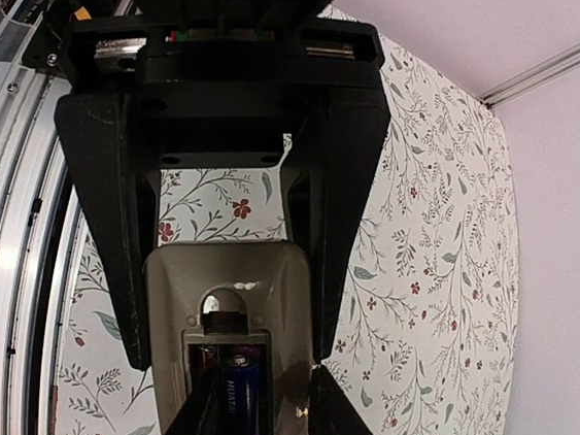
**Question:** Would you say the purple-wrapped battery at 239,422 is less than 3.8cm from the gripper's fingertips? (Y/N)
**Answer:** Y

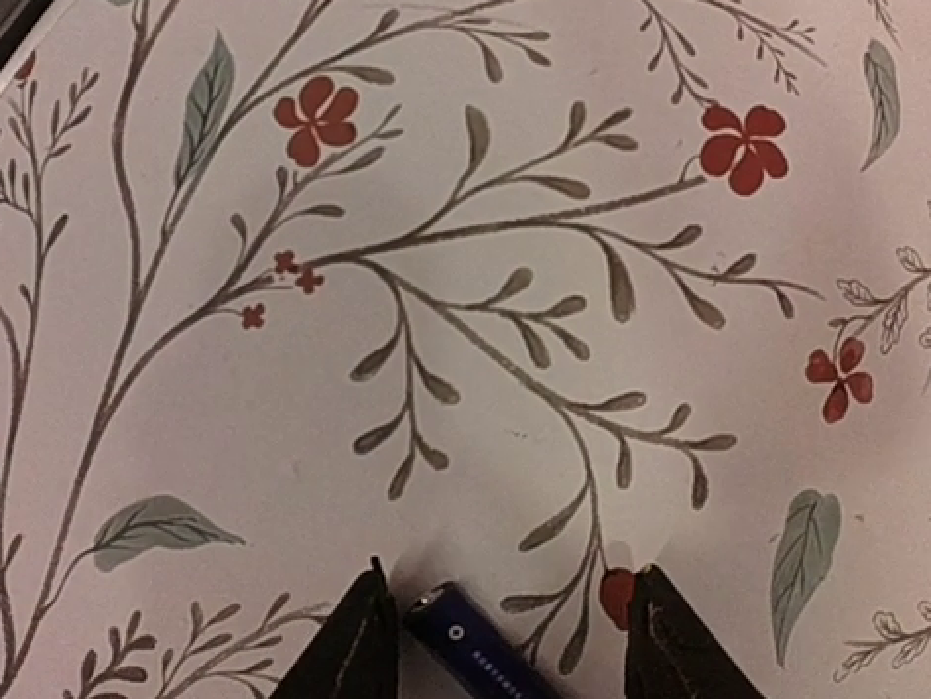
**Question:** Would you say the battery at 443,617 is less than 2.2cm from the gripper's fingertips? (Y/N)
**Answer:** Y

